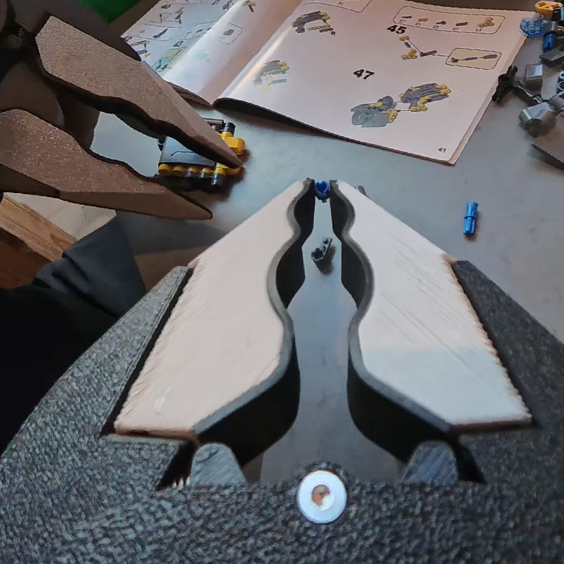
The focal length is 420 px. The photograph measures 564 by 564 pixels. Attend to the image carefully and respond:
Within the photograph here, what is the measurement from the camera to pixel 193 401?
7.2cm

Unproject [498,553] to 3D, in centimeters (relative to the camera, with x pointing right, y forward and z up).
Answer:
(2.4, 4.9, -3.0)

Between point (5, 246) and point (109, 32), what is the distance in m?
0.872

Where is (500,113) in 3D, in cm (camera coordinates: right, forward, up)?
(11.6, 20.1, 9.0)

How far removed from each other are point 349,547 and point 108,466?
3.4 cm

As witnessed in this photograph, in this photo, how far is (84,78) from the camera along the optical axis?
185 millimetres

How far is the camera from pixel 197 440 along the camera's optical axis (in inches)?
2.67

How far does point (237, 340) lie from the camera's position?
0.081 m

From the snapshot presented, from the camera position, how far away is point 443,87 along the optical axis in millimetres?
223

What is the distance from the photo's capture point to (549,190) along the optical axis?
174mm

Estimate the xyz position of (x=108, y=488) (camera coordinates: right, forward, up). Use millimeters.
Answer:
(-22, 63, -26)

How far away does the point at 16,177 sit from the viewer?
0.185 metres

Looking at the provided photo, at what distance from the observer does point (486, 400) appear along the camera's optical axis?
0.222 feet

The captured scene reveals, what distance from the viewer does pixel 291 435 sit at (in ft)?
0.578
